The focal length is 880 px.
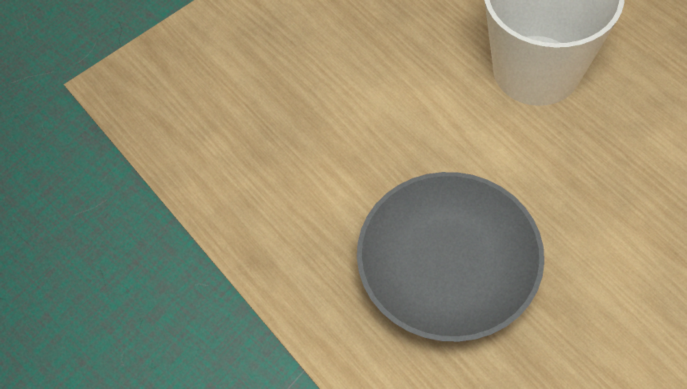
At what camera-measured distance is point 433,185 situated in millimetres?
542

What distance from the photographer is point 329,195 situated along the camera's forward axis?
1.850 ft

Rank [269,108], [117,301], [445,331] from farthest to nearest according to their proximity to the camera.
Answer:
1. [269,108]
2. [117,301]
3. [445,331]

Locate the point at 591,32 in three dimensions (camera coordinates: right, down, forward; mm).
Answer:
(162, -106, 571)

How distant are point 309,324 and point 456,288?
91 millimetres

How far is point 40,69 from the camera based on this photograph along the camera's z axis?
2.072 feet

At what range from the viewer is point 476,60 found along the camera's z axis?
60.8 cm

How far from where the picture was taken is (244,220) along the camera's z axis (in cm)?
55.9

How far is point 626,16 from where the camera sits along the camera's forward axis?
618 mm

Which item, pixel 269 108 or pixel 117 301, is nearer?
pixel 117 301

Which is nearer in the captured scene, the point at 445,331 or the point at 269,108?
the point at 445,331

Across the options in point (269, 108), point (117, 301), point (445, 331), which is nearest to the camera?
point (445, 331)

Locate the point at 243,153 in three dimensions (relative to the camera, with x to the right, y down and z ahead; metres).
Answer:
(-0.067, -0.027, 0.583)

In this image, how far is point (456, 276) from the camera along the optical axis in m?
0.527

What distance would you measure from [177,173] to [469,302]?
20.9 centimetres

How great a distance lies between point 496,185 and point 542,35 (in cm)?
13.7

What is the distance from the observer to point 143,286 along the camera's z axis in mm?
544

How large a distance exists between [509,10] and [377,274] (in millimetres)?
203

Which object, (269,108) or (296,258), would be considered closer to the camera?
(296,258)

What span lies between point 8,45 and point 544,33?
38.8cm

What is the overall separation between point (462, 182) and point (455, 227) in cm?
2.8

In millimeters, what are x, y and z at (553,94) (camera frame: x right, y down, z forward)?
(137, -65, 572)

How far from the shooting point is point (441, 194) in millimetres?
544
